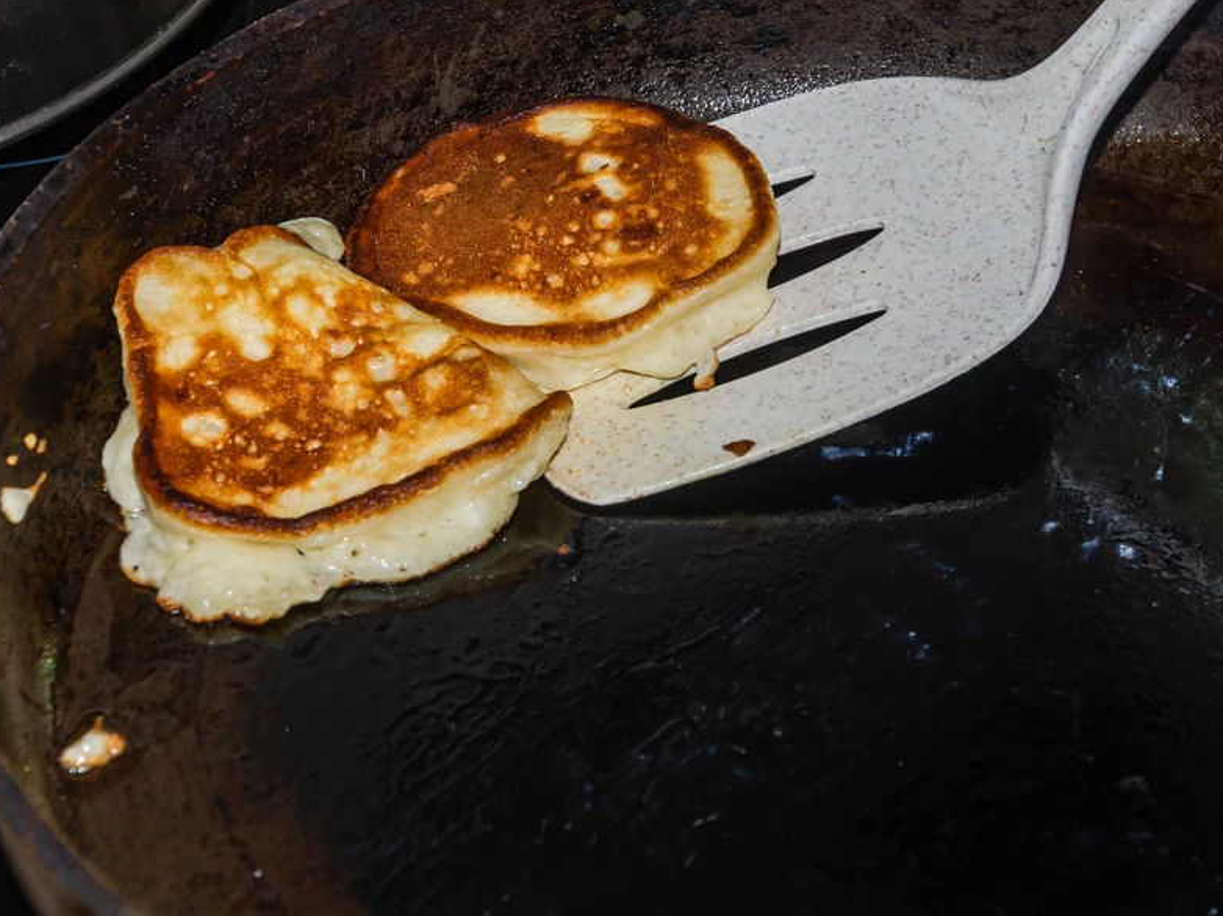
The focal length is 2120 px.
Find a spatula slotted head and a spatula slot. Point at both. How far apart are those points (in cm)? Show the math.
Spatula slotted head: at (867, 294), depth ≈ 36.5 cm
Spatula slot: at (765, 358), depth ≈ 36.3 cm
Difference in the image plane ≈ 2.1 cm
Depth difference = 36.5 - 36.3 = 0.2 cm
Total distance = √(difference in the image plane² + depth difference²) = √(2.1² + 0.2²) = 2.1 cm
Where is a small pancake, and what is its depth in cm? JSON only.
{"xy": [304, 429], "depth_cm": 33.7}
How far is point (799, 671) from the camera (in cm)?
32.9
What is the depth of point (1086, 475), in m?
0.349
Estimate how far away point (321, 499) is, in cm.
33.1
